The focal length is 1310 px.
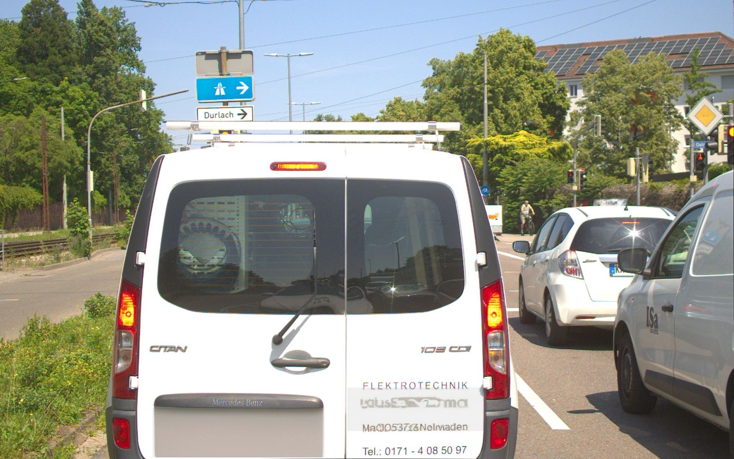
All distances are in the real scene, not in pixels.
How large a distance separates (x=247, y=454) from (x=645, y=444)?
159 inches

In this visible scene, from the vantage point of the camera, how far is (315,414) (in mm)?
5198

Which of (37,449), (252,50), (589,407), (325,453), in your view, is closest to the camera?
(325,453)

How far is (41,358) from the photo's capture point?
10732 mm

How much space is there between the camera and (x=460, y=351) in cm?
530

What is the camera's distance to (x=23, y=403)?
8.11m

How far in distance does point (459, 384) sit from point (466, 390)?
0.04 m

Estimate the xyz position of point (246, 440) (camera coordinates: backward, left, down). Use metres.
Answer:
(-5.38, 0.49, 0.88)

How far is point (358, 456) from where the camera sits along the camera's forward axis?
5.23 meters

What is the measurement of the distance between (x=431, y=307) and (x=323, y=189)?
0.64m

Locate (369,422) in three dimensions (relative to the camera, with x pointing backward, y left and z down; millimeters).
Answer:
(-5218, -18, 783)

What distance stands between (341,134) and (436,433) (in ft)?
4.42

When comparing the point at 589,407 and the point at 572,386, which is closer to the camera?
the point at 589,407

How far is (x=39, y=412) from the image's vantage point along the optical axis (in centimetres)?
804

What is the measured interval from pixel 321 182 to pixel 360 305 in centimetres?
73

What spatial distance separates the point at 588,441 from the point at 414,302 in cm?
344

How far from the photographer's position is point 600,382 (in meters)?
11.5

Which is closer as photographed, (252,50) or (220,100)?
(220,100)

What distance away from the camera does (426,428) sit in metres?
5.26

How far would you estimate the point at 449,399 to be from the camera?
530 centimetres

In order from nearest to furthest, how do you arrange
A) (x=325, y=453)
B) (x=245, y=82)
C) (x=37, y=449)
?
(x=325, y=453) → (x=37, y=449) → (x=245, y=82)

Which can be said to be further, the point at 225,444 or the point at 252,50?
the point at 252,50

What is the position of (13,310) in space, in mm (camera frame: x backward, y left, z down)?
(-20176, 5402, 1313)
